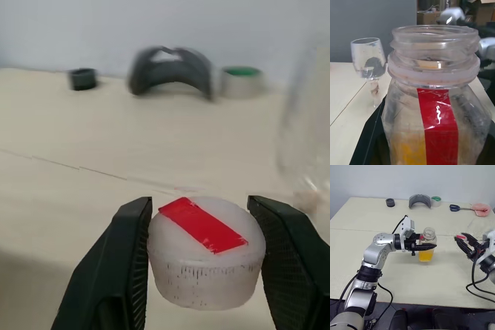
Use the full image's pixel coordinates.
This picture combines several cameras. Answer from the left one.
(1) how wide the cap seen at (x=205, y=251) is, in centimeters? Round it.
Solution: 3 cm
